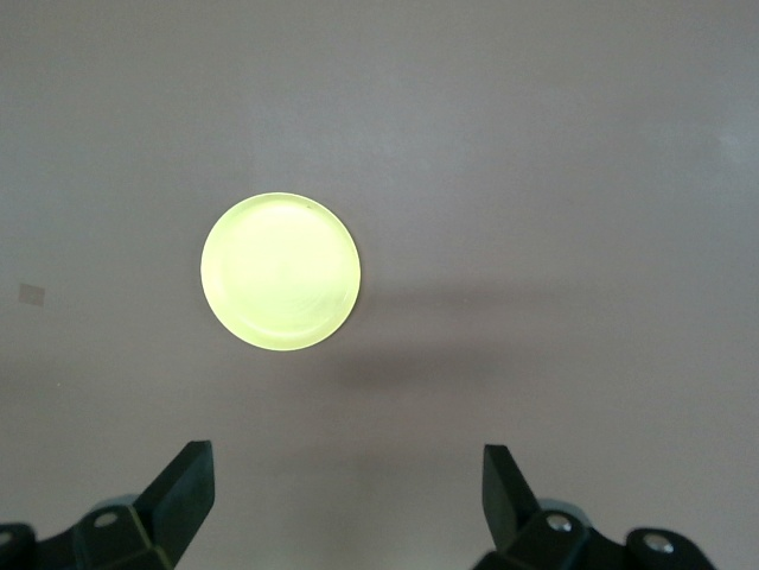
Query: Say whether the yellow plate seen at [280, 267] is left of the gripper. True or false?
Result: true
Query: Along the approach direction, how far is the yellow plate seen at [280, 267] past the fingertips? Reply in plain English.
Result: Still 392 mm.
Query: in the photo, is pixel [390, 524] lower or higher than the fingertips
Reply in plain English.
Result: Pixel [390, 524] is lower in the photo.
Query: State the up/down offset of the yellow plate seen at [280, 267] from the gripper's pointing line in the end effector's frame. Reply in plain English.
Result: Go 38 mm up.
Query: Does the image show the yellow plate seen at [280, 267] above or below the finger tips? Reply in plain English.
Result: The yellow plate seen at [280, 267] appears above the finger tips in the image.
